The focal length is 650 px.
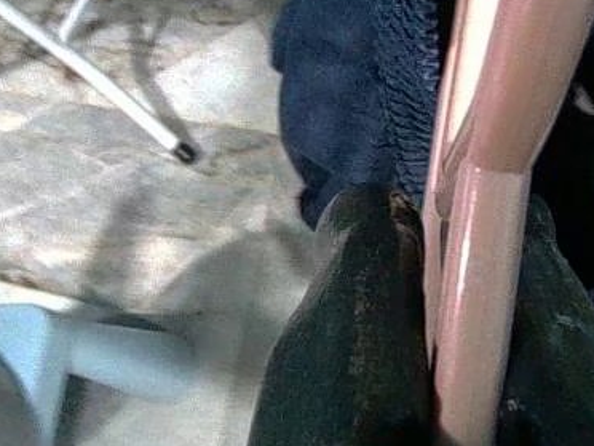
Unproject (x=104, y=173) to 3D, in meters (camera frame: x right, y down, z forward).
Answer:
(-0.295, -0.079, 1.052)

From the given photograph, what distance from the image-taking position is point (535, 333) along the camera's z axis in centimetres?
6.0

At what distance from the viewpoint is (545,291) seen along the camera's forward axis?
64mm

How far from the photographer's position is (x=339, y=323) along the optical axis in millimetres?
63

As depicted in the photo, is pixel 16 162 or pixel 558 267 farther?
pixel 16 162

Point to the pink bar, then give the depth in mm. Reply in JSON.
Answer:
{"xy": [508, 119], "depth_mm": 52}

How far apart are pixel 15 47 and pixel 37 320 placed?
72.1cm

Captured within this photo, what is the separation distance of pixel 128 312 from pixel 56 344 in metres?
0.287

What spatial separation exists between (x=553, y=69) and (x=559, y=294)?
0.96 inches

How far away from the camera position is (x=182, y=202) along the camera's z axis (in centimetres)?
99.6

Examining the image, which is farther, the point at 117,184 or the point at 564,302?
the point at 117,184

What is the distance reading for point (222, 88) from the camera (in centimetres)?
105.8

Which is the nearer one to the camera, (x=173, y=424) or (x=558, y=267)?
(x=558, y=267)

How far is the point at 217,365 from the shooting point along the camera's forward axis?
2.929ft

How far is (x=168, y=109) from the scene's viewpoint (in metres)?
1.066

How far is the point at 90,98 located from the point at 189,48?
0.182 meters

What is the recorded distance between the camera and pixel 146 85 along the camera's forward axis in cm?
109.9

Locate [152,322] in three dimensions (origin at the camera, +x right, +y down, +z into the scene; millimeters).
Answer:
(-195, 134, 938)
